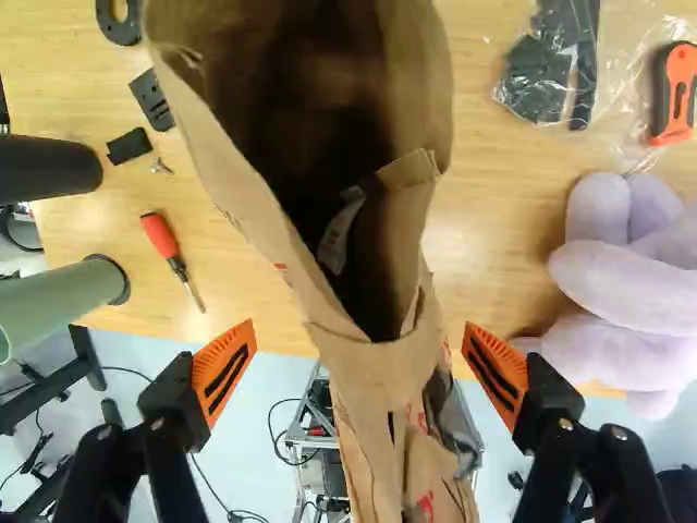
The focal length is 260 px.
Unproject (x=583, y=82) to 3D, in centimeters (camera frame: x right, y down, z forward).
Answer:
(25.1, -21.2, 27.9)

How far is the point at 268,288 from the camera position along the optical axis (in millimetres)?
413

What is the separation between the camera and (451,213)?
0.348 m

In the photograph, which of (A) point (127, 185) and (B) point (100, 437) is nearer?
(B) point (100, 437)

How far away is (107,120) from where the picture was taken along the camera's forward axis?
1.131 feet

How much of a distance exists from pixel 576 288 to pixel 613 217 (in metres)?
0.090

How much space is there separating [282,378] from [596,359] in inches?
52.83

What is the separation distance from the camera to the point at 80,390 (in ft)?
5.194

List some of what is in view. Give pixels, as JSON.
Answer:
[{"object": "bag", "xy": [382, 381]}]

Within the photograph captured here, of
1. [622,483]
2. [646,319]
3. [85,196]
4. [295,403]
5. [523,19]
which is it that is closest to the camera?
[622,483]

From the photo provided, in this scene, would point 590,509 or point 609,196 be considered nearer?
point 609,196

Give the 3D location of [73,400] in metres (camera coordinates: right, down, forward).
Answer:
(-1.846, 0.828, 1.623)

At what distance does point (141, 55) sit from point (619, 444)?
21.61 inches

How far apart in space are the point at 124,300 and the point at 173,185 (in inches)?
9.20

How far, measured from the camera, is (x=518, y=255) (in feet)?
1.176

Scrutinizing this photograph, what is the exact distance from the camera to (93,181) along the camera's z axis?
1.192 ft

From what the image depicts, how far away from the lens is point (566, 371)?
1.069 ft

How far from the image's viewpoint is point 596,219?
0.289m
